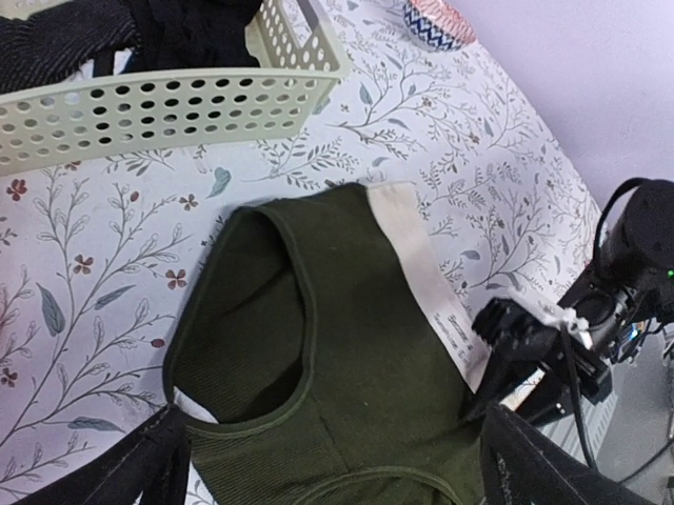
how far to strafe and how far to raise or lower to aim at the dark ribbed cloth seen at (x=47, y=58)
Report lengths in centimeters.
20.7 centimetres to the left; 13.5 centimetres up

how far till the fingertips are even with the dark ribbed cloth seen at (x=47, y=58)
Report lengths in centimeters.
15.5 centimetres

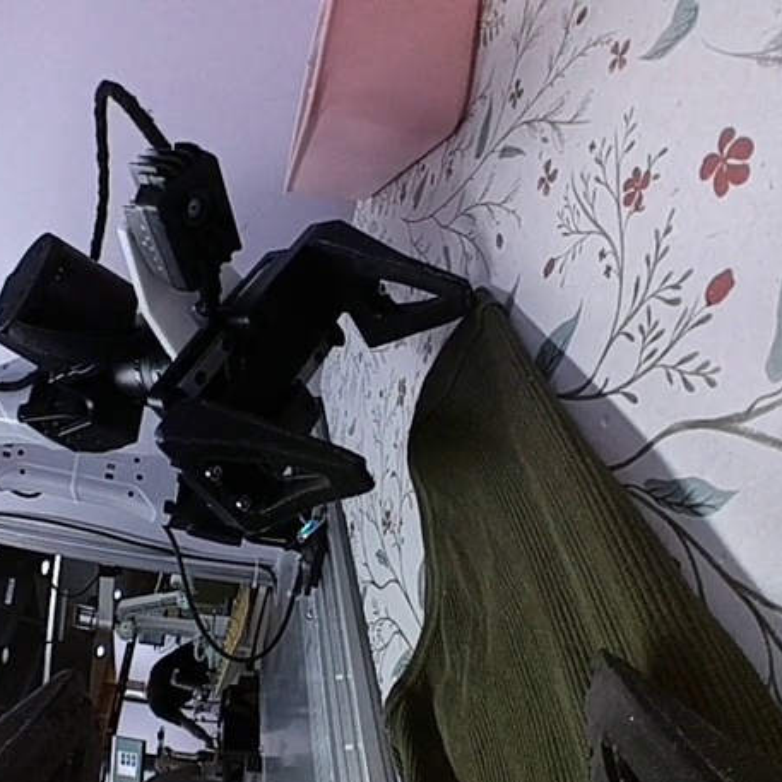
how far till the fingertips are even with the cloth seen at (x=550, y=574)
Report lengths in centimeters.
5.2 centimetres

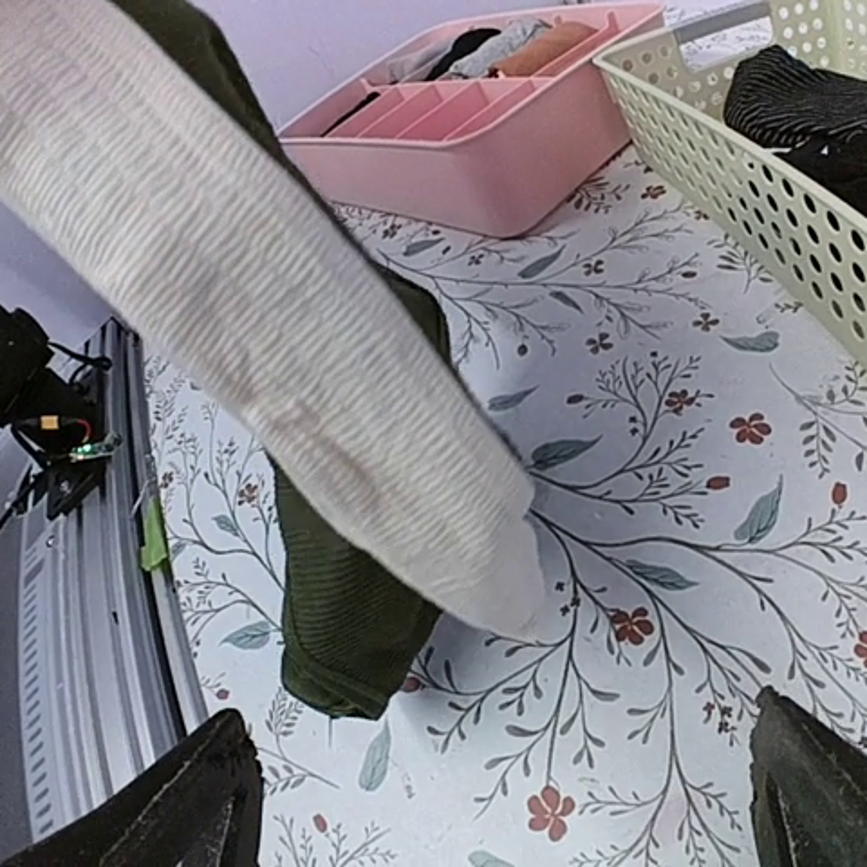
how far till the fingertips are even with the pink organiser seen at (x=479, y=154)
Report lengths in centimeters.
30.8 centimetres

